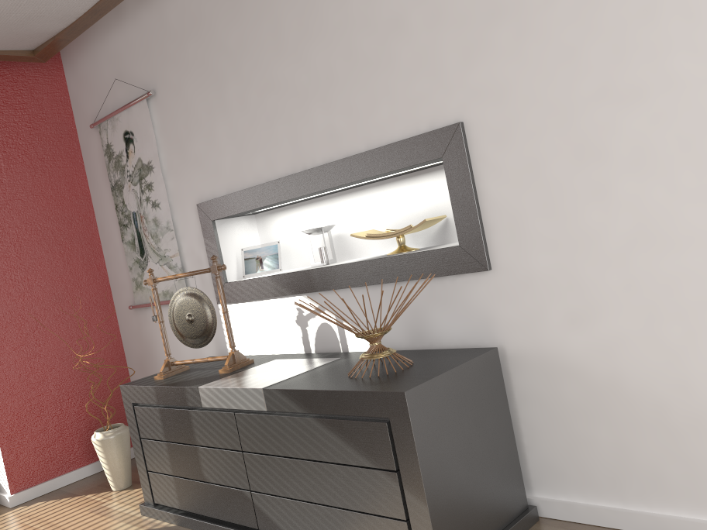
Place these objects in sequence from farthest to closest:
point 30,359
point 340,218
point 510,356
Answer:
1. point 30,359
2. point 340,218
3. point 510,356

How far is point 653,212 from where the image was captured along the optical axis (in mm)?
1949

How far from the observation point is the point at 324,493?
89.1 inches

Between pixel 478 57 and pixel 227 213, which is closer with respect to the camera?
pixel 478 57

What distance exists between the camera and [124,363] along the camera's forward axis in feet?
13.8

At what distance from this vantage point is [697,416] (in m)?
1.96

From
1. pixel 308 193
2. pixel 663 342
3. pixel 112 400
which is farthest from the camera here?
pixel 112 400

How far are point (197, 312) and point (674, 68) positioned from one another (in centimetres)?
206

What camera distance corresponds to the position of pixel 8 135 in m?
3.87

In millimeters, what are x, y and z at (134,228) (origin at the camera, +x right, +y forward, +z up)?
(-1232, 3858, 207)

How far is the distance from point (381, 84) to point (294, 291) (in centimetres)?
99

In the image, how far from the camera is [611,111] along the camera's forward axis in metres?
1.98

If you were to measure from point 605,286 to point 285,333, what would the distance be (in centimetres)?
153

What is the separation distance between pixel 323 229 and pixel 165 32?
1321mm

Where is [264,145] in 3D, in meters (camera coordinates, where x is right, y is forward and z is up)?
(-0.39, 3.02, 0.53)

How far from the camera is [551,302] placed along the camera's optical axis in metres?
2.21

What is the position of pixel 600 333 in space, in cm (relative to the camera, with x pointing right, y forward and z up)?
(76, 212, -21)

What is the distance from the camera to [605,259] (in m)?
2.07

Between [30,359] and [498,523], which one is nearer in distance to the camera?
[498,523]

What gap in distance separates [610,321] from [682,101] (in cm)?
66

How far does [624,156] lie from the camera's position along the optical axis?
1976mm

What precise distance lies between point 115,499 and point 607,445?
2.45 meters
